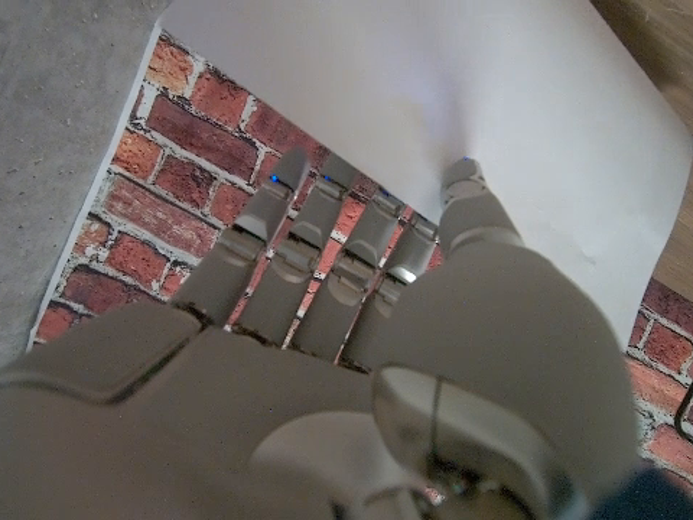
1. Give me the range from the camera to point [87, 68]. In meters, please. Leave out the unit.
0.421
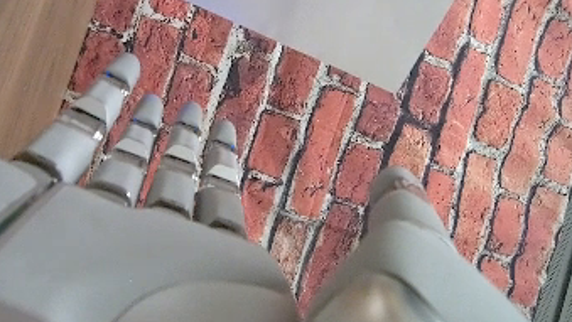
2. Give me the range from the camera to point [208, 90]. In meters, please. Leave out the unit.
0.523
